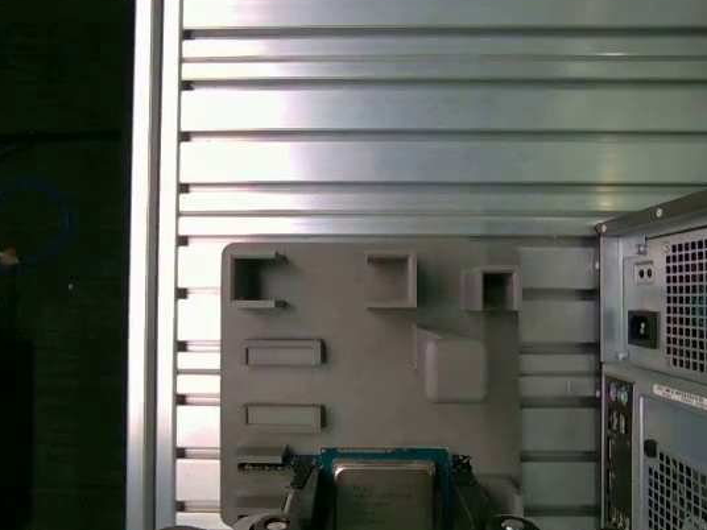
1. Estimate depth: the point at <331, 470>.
Looking through the camera, the point at <331, 470> is about 151 mm away.
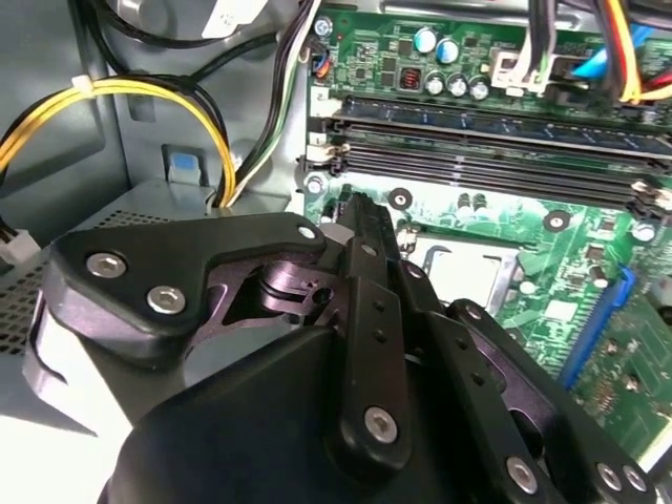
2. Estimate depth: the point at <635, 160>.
Looking through the camera, the point at <635, 160> is about 171 mm away.
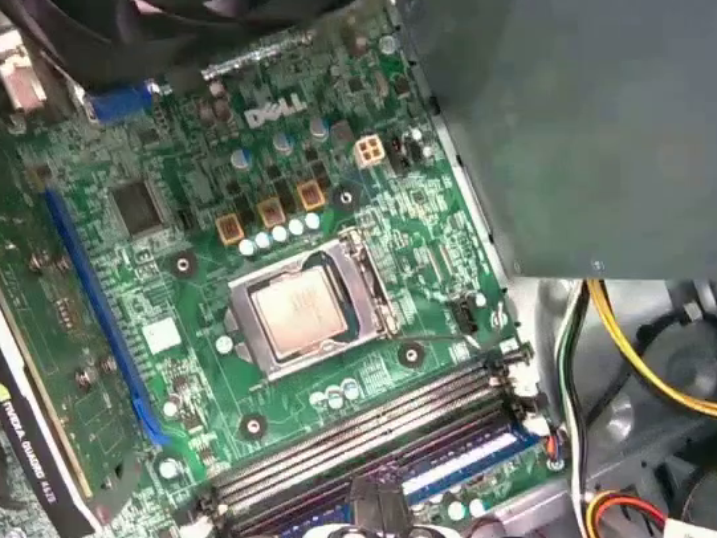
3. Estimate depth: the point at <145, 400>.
Looking through the camera, the point at <145, 400> is about 293 mm away.
